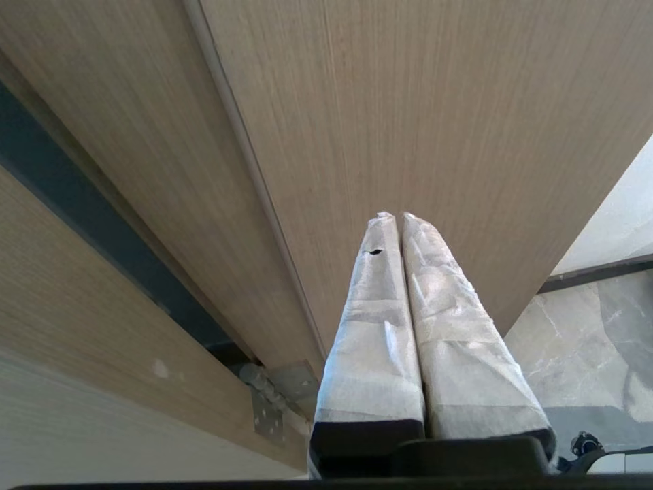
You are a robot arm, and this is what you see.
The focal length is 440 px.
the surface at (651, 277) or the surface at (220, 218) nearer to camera The surface at (220, 218).
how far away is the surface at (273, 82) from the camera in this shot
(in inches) ~6 inches.
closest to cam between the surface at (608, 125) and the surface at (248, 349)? The surface at (608, 125).
